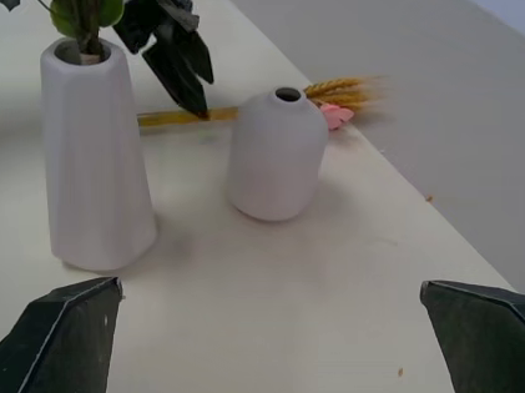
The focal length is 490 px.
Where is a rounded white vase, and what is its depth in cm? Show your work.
Position in the image: (104, 228)
Opposite edges: (45, 158), (141, 150)
Span in pixels = sqrt((141 - 45)^2 + (158 - 150)^2) = 96 px
True span ≈ 5.4 cm
Depth = focal length * true span / span in pixels = 490 * 5.4 / 96 = 27.6 cm
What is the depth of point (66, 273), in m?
0.323
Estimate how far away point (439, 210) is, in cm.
40.1
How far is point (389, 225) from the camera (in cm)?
38.2
